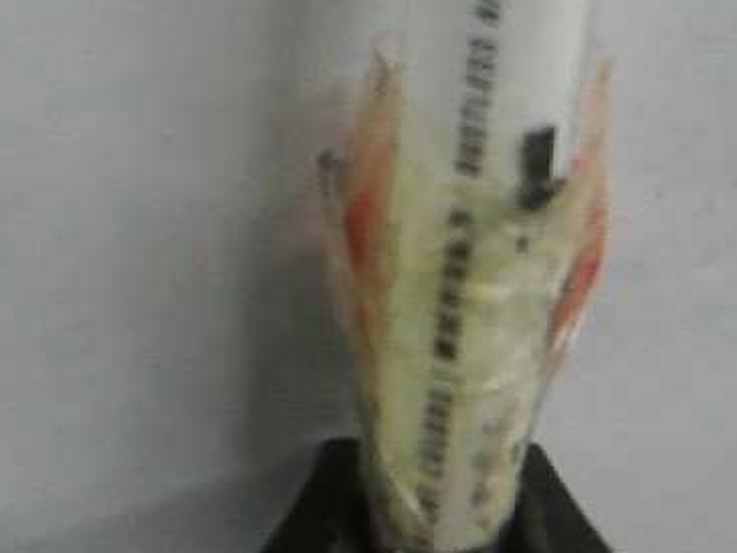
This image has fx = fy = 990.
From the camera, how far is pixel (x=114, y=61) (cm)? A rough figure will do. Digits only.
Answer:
8
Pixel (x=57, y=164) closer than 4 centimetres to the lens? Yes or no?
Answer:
no
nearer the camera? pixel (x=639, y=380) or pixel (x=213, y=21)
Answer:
pixel (x=213, y=21)
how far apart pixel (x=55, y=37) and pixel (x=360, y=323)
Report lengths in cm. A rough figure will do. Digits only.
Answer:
3
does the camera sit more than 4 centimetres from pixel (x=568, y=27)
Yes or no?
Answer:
yes
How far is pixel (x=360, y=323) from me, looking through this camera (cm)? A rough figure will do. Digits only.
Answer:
8
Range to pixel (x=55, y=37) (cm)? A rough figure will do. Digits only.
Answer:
8
